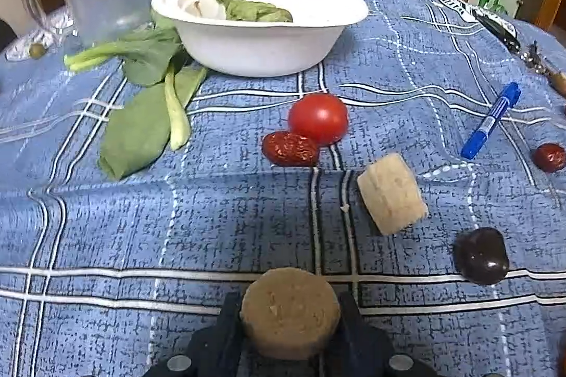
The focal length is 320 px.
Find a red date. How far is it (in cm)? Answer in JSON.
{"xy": [290, 149], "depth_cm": 15.9}
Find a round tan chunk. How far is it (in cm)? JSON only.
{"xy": [290, 313], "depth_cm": 9.9}
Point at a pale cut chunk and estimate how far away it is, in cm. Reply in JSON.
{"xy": [392, 193], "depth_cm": 13.1}
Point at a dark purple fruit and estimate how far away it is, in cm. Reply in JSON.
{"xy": [482, 256], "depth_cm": 12.4}
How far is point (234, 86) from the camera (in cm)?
20.4
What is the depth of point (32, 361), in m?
0.11
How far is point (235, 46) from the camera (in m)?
0.17
